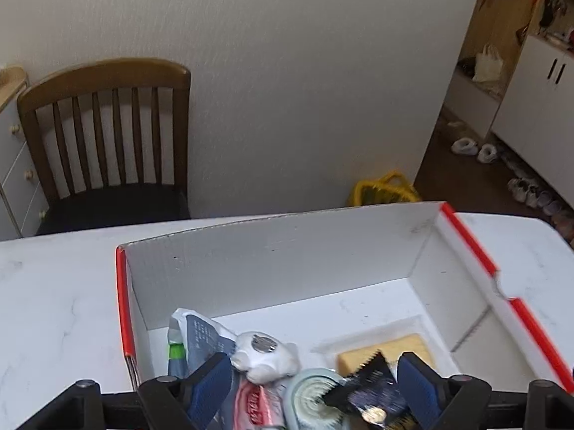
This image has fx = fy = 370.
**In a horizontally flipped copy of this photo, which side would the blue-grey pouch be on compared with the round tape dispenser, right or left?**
right

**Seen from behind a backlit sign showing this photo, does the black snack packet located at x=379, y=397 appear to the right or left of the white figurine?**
left

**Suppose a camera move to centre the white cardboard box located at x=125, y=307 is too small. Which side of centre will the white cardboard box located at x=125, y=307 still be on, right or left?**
left

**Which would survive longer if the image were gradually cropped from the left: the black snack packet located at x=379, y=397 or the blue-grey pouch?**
the black snack packet

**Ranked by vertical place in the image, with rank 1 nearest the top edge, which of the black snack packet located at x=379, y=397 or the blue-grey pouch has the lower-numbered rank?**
the blue-grey pouch

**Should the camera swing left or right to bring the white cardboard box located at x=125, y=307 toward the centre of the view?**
left

